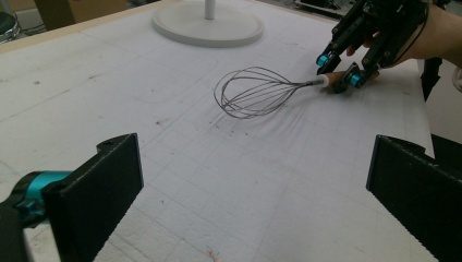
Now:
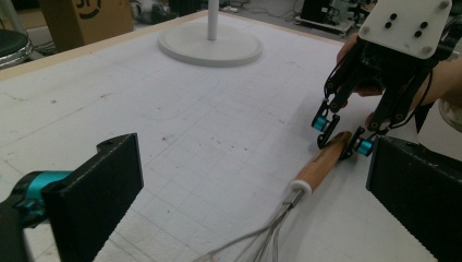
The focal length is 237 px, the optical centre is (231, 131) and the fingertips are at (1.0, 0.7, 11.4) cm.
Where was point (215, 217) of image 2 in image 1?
[213, 208]
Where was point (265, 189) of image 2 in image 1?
[268, 177]
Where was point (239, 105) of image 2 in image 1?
[239, 87]
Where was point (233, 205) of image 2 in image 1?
[233, 195]
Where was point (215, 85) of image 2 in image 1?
[213, 66]
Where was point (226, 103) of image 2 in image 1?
[225, 85]
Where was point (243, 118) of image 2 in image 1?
[243, 101]
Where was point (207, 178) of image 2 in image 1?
[205, 165]
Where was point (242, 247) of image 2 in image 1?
[243, 240]
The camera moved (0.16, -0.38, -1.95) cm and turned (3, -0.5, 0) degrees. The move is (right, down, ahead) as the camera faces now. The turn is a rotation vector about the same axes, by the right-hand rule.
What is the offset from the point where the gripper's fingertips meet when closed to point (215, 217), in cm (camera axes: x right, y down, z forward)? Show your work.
Same point in image 1: (213, 208)
Lens distortion: small
Without the rotation = (213, 208) rotated by (-3, 0.5, 0) degrees = (215, 222)
Shift in y = 222 - 217 = 5 px, too small to triangulate
Depth ≈ 19.4 cm
Right of the camera = (x - centre x) · depth / focal length = (215 - 231) · 19.4 / 237 = -1.3 cm
Down from the camera = (y - centre y) · depth / focal length = (217 - 131) · 19.4 / 237 = 7.0 cm
From the fingertips = (right, down, depth) - fingertips = (-1.3, 7.0, 19.4) - (1.0, 0.7, 11.4) = (-2.3, 6.3, 8.0) cm
Would the fingertips close on that exact spot? no
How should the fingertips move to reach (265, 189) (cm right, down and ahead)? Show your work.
Same point in image 1: (268, 177)
Lens distortion: small
Without the rotation = (268, 177) rotated by (-3, 0.5, 0) degrees = (271, 190)
Shift in x = 271 - 265 = 6 px, too small to triangulate
Depth ≈ 22.1 cm
Right of the camera = (x - centre x) · depth / focal length = (265 - 231) · 22.1 / 237 = 3.2 cm
Down from the camera = (y - centre y) · depth / focal length = (189 - 131) · 22.1 / 237 = 5.4 cm
From the fingertips = (right, down, depth) - fingertips = (3.2, 5.4, 22.1) - (1.0, 0.7, 11.4) = (2.2, 4.7, 10.7) cm
Would the fingertips close on that exact spot? no
